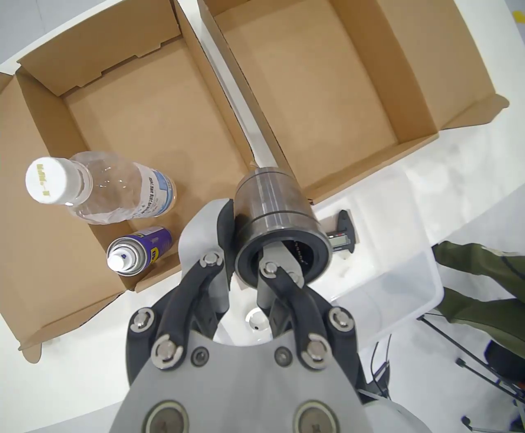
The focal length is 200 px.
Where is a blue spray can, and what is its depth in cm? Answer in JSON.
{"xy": [132, 253], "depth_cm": 20.1}
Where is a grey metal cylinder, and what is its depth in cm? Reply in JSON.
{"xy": [272, 209], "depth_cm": 11.4}
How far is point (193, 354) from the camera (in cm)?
6.0
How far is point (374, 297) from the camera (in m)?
0.303
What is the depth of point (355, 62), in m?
0.299
